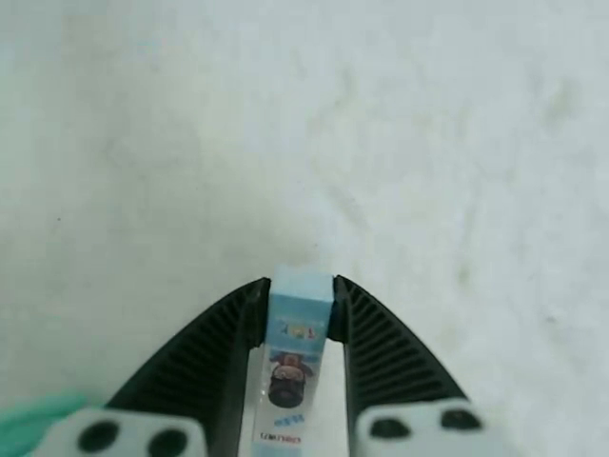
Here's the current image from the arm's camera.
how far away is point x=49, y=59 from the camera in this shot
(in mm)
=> 163
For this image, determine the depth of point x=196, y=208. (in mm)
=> 161
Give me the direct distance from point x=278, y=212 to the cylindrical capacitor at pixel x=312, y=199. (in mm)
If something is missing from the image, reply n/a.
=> n/a
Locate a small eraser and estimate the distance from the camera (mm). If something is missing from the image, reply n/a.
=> x=297, y=328, 125 millimetres
